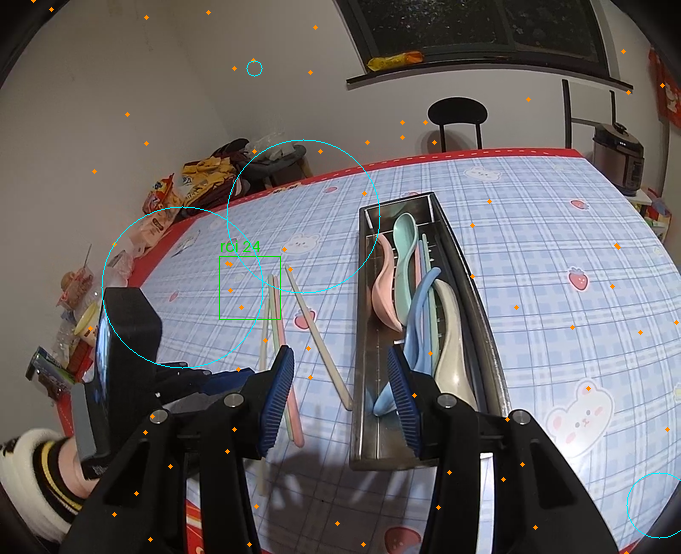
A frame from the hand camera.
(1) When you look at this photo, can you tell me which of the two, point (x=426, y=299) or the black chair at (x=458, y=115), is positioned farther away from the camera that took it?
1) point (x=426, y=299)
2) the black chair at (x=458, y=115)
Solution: 2
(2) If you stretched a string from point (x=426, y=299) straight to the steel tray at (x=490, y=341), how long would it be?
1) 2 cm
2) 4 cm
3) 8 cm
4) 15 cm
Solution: 3
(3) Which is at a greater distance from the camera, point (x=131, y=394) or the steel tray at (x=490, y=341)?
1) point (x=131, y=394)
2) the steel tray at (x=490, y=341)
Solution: 2
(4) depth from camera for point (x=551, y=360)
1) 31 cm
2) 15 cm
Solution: 2
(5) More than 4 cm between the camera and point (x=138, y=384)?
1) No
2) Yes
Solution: 2
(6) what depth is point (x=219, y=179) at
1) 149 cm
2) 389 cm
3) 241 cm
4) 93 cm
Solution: 4
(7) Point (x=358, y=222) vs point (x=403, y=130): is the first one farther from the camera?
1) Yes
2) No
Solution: 2
